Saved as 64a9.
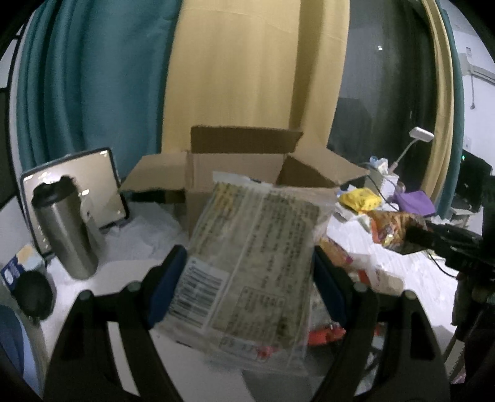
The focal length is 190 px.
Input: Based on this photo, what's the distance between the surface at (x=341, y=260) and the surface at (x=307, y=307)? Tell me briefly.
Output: Estimated: 20.6 cm.
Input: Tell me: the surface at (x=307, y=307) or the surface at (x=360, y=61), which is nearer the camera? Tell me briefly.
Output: The surface at (x=307, y=307) is closer.
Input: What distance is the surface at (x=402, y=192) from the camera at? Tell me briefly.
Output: It's roughly 56.4 cm from the lens.
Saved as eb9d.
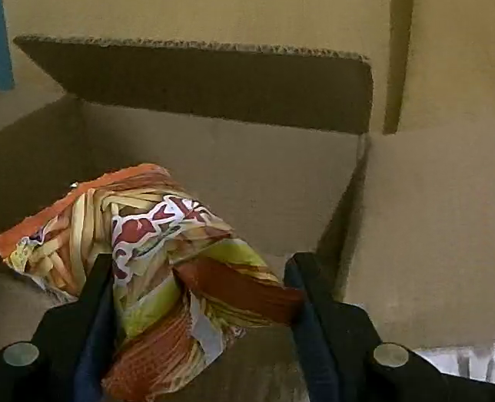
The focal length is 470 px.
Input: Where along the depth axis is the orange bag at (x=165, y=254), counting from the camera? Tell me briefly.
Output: 10.9 cm from the camera.
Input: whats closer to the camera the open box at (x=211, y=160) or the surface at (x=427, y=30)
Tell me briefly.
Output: That would be the surface at (x=427, y=30).
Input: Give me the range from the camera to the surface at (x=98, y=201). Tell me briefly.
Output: Approximately 12.7 cm.
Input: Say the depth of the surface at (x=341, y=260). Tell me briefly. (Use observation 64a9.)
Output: Somewhere near 26.0 cm.
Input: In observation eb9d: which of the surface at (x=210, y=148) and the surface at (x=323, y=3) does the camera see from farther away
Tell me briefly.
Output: The surface at (x=210, y=148), I'd say.
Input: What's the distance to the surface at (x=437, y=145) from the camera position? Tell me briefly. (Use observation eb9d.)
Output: The surface at (x=437, y=145) sits about 29.5 cm away.
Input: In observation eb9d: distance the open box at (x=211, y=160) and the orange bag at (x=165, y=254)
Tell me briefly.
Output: That's roughly 29.8 cm.
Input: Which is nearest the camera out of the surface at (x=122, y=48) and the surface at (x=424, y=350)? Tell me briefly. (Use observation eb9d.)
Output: That's the surface at (x=424, y=350).
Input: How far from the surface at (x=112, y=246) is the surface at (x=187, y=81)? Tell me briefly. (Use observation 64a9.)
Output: Around 37.8 cm, point to point.
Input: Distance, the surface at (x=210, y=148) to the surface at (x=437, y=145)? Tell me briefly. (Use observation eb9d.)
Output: It's about 18.8 cm.
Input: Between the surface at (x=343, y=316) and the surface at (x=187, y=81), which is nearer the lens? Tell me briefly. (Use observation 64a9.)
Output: The surface at (x=343, y=316) is closer.
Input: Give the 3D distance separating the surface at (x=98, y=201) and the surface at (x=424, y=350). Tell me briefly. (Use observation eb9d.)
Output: Just about 12.4 cm.
